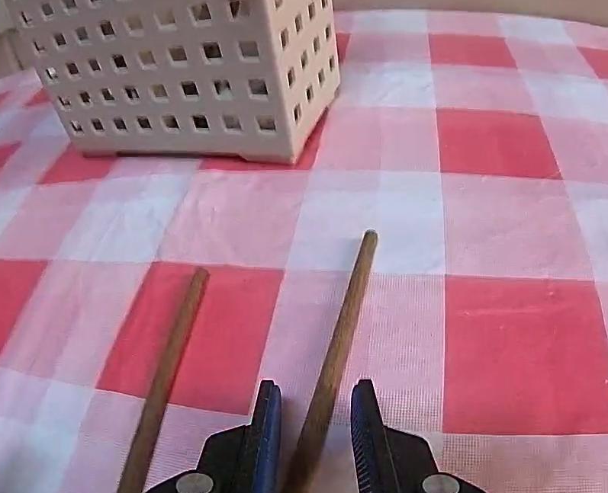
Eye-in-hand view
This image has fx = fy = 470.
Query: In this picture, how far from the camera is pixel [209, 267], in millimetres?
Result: 177
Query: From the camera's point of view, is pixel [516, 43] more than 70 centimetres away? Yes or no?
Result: no
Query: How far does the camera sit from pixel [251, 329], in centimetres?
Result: 15.4
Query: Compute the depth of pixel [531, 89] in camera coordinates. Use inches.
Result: 9.5
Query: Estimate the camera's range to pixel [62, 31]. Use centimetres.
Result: 18.8
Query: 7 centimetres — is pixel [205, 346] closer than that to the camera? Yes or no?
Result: no
